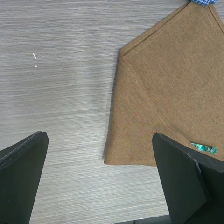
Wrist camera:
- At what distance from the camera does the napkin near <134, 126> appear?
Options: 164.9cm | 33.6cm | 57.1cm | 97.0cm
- 33.6cm
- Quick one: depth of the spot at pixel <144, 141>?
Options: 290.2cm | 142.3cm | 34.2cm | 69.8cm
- 34.2cm
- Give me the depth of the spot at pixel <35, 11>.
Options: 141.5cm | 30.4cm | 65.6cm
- 30.4cm
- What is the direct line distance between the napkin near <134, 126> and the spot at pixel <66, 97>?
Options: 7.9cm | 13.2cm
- 13.2cm
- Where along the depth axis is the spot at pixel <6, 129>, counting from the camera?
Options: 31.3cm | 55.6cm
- 31.3cm
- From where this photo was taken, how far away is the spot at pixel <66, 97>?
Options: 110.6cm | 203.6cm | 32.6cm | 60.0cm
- 32.6cm
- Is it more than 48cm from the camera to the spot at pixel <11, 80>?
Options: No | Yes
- No
